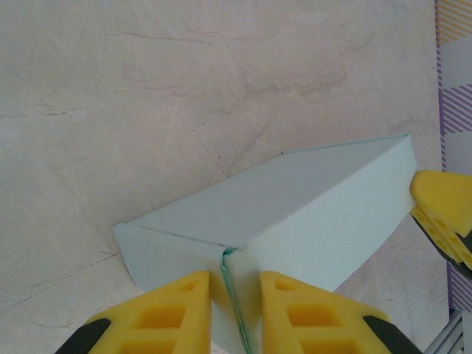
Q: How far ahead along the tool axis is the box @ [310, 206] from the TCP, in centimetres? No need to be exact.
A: 2 centimeters
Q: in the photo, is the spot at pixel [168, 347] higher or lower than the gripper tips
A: Lower
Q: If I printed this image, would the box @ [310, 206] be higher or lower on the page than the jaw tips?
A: Higher
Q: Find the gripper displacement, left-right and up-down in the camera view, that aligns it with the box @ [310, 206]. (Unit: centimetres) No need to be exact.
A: Right: 3 centimeters / up: 2 centimeters
